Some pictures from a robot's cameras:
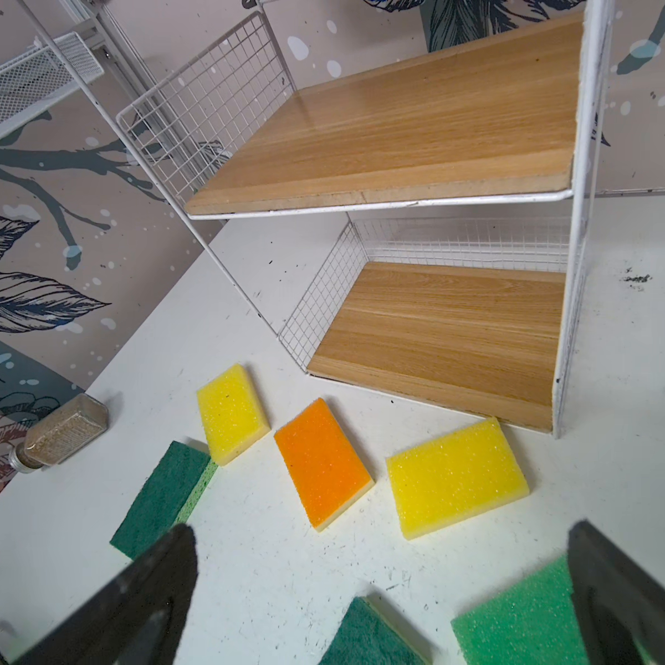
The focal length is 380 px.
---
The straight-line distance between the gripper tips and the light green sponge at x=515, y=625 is 243 mm.
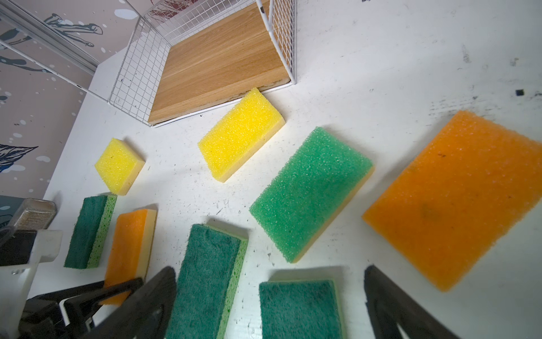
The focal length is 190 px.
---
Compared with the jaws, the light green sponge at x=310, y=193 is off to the right.
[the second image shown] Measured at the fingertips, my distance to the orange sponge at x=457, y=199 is 148 mm.
